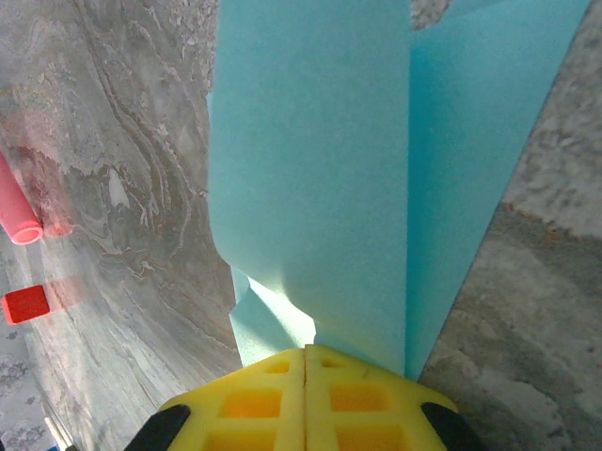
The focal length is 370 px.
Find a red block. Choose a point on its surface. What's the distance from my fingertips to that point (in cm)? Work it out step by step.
Where the fingertips would meet: at (306, 364), depth ≈ 9.3 cm
Red block: at (25, 303), depth ≈ 34.8 cm
Ahead = object depth - fingertip depth = 34.8 - 9.3 = 25.5 cm
Right of the fingertips ≈ -26.6 cm
Down from the fingertips ≈ 3.9 cm
Total distance = √(ahead² + right² + down²) = √(25.5² + (-26.6)² + 3.9²) = 37.1 cm
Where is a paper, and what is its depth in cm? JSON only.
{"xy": [320, 141], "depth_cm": 7.1}
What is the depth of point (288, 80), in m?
0.07
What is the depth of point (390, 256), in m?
0.07
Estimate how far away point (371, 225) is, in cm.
6.9
